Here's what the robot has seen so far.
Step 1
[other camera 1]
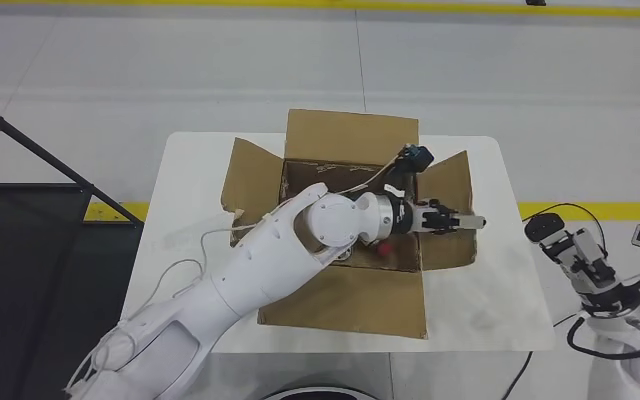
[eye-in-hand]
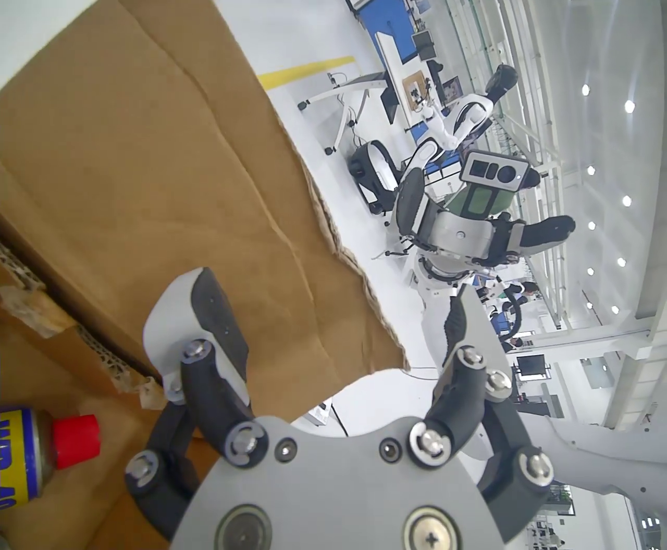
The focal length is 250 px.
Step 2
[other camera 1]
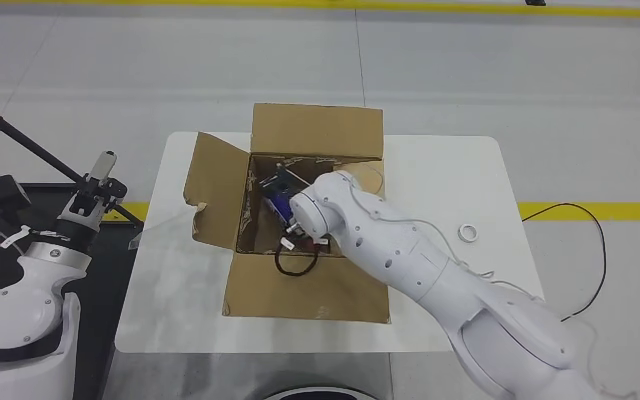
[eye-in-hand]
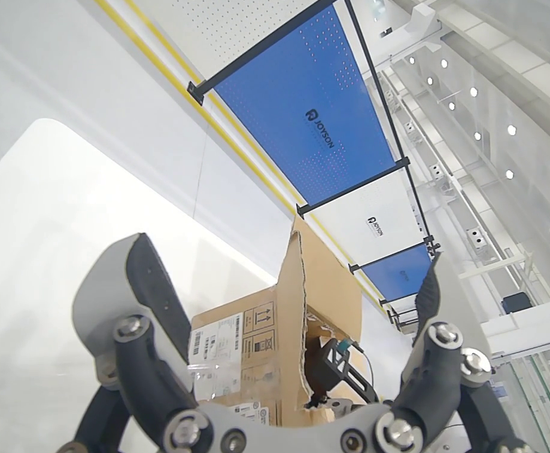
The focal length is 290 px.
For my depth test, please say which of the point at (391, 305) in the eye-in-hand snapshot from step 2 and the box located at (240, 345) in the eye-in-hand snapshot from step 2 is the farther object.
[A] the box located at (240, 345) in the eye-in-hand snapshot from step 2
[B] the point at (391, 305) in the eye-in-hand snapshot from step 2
[B] the point at (391, 305) in the eye-in-hand snapshot from step 2
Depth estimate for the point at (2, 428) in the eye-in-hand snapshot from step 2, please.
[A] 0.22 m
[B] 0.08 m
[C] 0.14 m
[A] 0.22 m
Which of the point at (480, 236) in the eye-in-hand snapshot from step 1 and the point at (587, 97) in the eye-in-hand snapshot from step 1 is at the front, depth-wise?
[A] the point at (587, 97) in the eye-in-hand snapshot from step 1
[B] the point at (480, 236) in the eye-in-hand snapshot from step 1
[B] the point at (480, 236) in the eye-in-hand snapshot from step 1
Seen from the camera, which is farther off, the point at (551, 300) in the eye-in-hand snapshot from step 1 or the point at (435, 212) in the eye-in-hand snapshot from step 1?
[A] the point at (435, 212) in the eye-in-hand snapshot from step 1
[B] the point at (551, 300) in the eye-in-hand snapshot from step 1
[B] the point at (551, 300) in the eye-in-hand snapshot from step 1
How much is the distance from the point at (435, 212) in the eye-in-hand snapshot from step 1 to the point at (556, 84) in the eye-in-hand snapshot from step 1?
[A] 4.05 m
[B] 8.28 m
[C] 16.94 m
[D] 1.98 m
[B] 8.28 m
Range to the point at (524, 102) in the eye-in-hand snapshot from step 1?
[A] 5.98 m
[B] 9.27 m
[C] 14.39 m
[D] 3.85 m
[A] 5.98 m
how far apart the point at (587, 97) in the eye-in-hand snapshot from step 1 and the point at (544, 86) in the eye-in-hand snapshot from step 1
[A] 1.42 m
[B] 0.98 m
[B] 0.98 m
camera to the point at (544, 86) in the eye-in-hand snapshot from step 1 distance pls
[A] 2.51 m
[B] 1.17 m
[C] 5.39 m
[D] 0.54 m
[C] 5.39 m
